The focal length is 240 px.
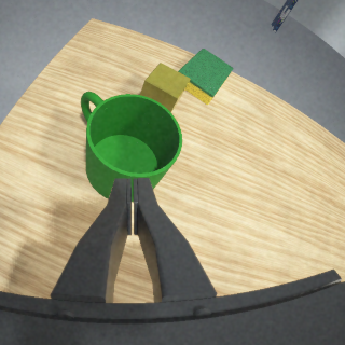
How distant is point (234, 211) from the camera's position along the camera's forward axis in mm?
301

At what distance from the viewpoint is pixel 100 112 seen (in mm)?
217

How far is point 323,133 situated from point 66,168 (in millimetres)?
513

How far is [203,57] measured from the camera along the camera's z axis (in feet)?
1.225

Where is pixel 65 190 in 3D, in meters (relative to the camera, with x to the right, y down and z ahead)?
(-0.115, 0.020, 0.240)

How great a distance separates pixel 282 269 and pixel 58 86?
0.400 m

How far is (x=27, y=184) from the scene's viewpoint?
22.6cm

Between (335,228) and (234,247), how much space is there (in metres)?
0.237

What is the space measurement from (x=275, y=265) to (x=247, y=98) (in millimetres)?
279

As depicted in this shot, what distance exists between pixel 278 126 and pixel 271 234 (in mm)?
200

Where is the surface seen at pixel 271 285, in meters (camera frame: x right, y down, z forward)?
(0.135, 0.147, 0.278)

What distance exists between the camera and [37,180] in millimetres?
232

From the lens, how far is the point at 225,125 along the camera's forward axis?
14.05 inches

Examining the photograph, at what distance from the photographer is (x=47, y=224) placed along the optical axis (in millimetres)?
219

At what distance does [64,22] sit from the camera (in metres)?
1.572

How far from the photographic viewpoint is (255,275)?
0.276 metres

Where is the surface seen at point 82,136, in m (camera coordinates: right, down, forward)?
(-0.108, -0.044, 0.272)
